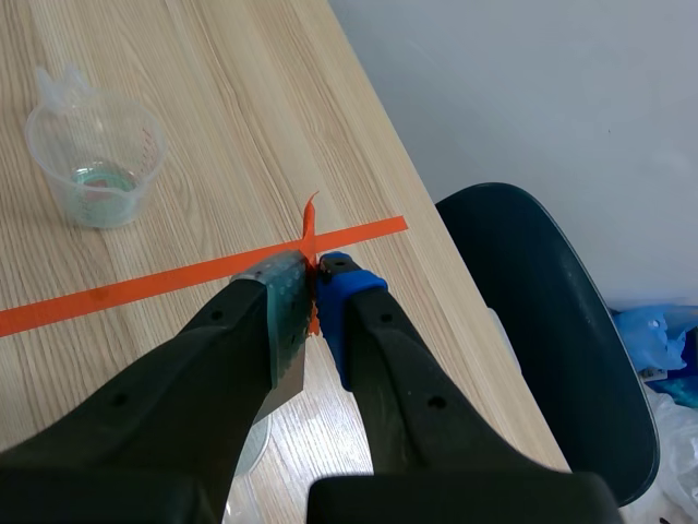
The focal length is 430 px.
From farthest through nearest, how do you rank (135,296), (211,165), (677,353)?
(677,353) → (211,165) → (135,296)

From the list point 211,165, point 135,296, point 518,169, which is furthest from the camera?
point 518,169

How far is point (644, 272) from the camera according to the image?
58.15 inches

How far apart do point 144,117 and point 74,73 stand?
0.058 m

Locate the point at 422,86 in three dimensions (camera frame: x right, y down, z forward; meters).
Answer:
(0.157, -0.404, 0.996)

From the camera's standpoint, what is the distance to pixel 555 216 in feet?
4.293

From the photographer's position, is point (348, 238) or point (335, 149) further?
point (335, 149)

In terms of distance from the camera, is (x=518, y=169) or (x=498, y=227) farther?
(x=518, y=169)

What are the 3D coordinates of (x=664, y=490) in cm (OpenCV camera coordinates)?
(113.0, 84.4, 154.0)

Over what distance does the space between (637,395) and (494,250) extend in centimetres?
24.1

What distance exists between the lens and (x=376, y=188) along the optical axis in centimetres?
54.5

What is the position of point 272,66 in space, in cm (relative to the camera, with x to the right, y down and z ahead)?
(-10.7, -24.9, 54.7)

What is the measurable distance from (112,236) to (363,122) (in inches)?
13.72

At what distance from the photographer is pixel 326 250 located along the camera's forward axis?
0.473 meters

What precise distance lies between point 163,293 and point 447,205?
393mm

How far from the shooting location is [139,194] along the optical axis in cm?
32.1

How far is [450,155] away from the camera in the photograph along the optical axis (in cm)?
116.7

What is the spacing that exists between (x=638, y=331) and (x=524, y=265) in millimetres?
1399

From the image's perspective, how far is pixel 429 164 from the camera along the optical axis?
1.210 m

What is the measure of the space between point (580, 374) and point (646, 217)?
0.965 metres

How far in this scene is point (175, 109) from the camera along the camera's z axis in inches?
18.02

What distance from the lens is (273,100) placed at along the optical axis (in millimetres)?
525

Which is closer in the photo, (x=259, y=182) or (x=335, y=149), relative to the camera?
(x=259, y=182)
